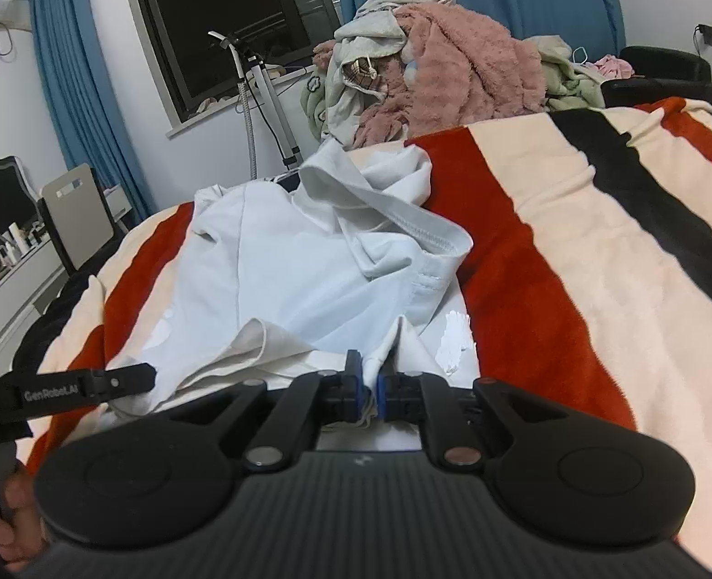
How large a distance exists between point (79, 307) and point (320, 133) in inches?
42.43

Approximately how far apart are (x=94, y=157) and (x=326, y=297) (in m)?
1.898

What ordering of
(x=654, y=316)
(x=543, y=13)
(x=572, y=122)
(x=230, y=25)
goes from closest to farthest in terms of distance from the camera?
(x=654, y=316) → (x=572, y=122) → (x=543, y=13) → (x=230, y=25)

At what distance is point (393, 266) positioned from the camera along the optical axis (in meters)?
0.180

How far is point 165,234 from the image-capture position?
442mm

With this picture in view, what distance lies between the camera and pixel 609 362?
13.7cm

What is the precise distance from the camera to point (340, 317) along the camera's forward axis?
17.5cm

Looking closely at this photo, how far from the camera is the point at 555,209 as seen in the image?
0.243m

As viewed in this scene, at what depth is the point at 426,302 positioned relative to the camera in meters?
0.162

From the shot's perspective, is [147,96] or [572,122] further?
[147,96]

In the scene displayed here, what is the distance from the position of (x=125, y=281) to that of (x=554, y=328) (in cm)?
45.8

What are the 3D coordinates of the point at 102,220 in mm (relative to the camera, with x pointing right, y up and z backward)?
(-1039, 267, -1074)

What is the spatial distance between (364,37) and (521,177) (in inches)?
33.47

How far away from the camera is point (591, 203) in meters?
0.241

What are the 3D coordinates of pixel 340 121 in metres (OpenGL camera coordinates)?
(-0.053, 0.532, -0.985)

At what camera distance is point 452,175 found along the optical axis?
32.5 cm

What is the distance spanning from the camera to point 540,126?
0.348m

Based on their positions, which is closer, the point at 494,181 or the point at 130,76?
the point at 494,181

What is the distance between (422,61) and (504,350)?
87.6cm

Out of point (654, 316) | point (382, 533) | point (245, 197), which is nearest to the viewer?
point (382, 533)

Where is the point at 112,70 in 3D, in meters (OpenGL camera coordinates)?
(-1.305, 1.132, -1.145)

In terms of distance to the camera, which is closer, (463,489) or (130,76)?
(463,489)

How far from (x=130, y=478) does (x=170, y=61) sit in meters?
1.918
